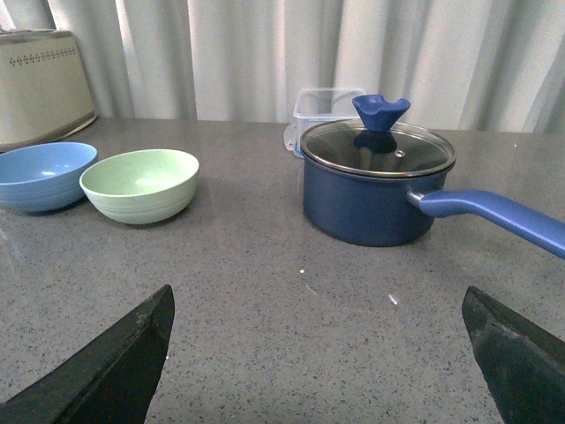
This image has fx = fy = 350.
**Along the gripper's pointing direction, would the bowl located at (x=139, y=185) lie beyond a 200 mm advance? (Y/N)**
Y

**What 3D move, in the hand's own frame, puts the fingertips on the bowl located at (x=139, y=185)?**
Move the gripper 198 mm left, 127 mm down and 344 mm forward.

